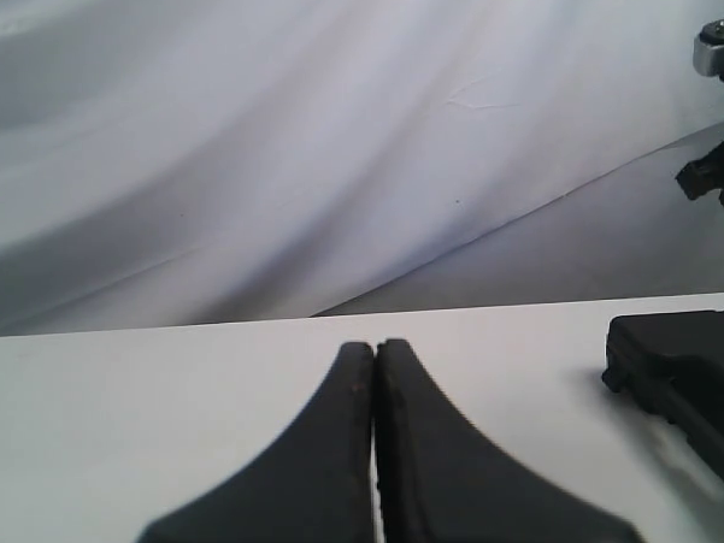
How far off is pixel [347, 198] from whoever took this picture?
Approx. 0.945 m.
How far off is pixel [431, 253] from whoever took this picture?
Approx. 0.991 m.
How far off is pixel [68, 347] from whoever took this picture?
Approx. 0.681 m.
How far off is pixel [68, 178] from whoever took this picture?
Approx. 0.908 m.
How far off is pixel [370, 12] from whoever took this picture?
Approx. 0.859 m.
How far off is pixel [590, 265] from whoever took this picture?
Approx. 1.026 m.
